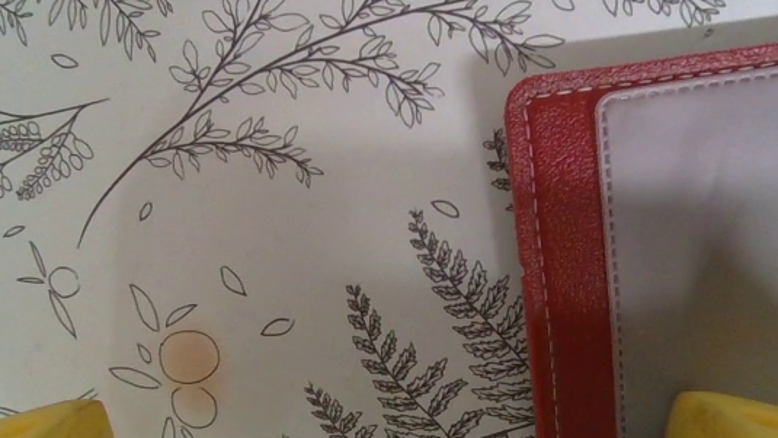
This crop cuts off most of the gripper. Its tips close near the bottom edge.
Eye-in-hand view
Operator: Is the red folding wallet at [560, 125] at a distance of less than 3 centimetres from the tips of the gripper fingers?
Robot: no
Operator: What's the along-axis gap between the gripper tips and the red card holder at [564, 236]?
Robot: Approximately 1.0 centimetres.
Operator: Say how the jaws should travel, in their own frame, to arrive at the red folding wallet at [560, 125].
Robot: The gripper should go 2.6 centimetres to the right, 4.6 centimetres up and 1.6 centimetres forward.
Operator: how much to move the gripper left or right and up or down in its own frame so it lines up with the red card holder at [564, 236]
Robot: In the gripper's frame, pointing the fingers straight at the red card holder at [564, 236] calls for a shift of 2.8 centimetres to the right and 2.9 centimetres up.
